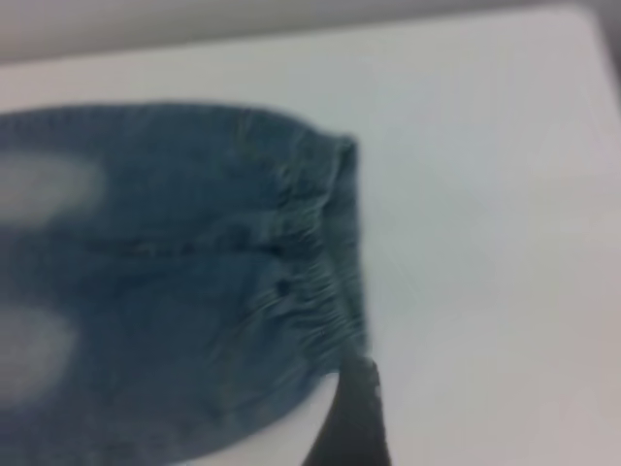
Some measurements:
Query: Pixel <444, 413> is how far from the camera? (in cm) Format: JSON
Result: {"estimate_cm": 45.1}
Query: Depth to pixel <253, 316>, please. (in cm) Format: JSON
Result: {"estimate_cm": 50.3}
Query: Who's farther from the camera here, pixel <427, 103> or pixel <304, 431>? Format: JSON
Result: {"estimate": "pixel <427, 103>"}
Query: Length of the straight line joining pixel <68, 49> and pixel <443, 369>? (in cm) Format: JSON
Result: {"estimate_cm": 64.6}
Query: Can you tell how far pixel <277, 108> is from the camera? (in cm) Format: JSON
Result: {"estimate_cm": 63.8}
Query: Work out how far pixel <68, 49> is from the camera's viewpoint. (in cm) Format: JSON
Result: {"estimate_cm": 79.7}
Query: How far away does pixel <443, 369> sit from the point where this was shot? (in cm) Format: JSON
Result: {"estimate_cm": 46.7}
